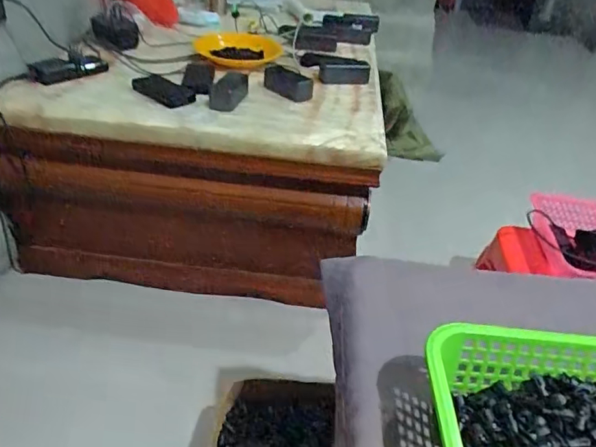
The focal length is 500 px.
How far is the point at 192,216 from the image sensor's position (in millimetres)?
1150

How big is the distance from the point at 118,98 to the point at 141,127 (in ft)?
0.32

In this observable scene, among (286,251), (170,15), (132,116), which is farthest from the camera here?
(170,15)

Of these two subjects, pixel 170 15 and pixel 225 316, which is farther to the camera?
pixel 170 15

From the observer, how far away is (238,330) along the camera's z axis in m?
1.20

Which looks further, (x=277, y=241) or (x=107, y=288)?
(x=107, y=288)

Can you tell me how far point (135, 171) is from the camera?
3.602 feet

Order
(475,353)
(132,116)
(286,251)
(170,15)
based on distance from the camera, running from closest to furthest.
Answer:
(475,353) < (132,116) < (286,251) < (170,15)

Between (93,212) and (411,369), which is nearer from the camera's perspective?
(411,369)

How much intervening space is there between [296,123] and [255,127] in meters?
0.09

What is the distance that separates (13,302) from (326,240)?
72.1 centimetres

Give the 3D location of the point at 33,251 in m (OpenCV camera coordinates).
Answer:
(-0.662, 0.070, 1.261)

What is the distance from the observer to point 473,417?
43.4cm

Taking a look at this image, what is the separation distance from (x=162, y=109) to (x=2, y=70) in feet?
1.27

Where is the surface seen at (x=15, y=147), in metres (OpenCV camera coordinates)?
(-0.603, -0.163, 1.077)

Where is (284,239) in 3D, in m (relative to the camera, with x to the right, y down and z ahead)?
(-0.030, 0.036, 1.158)

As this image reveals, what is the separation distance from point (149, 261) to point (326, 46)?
0.82 meters

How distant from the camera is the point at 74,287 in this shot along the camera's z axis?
1.25 meters

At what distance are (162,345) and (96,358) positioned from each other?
5.29 inches

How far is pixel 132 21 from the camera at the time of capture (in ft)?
4.50

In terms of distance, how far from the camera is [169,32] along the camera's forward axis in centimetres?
141.7

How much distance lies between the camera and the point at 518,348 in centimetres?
46.6

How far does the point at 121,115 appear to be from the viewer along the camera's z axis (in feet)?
3.44
